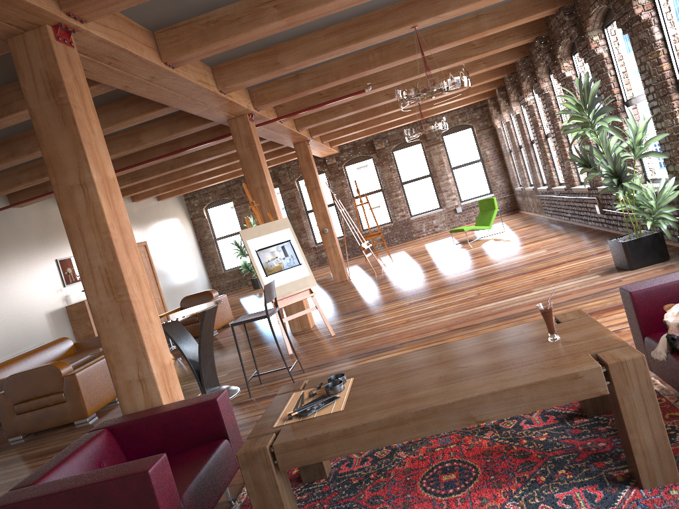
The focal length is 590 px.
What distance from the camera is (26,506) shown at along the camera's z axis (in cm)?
264

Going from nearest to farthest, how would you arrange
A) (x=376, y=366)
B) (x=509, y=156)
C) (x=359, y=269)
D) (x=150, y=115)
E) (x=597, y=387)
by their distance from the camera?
(x=597, y=387), (x=376, y=366), (x=150, y=115), (x=359, y=269), (x=509, y=156)

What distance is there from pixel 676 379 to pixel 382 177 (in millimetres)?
14469

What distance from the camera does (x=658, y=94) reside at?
595cm

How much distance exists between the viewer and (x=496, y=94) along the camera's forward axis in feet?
47.8

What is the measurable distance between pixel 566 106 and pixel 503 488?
175 inches

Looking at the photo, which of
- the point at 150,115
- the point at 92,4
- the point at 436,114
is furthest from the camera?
the point at 436,114

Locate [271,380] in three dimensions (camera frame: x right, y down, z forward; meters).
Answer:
(-0.69, 1.55, 5.95)

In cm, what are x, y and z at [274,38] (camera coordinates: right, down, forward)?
(-69, -200, 621)

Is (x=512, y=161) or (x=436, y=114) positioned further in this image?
(x=512, y=161)

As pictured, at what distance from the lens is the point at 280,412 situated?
296 centimetres

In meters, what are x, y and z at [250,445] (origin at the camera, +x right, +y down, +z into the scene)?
(-0.39, 0.97, 2.61)

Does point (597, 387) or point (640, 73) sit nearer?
point (597, 387)

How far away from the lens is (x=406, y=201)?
1714cm

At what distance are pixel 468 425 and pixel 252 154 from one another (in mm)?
6149

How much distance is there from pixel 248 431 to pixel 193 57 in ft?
10.6

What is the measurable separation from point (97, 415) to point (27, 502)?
14.4ft

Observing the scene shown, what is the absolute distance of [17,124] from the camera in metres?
6.54

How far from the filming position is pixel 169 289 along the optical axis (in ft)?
49.5

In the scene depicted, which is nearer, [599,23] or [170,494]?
[170,494]

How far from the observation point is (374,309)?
8.17 meters

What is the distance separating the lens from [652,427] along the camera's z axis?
2.33 metres

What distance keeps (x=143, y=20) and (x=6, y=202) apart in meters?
6.81
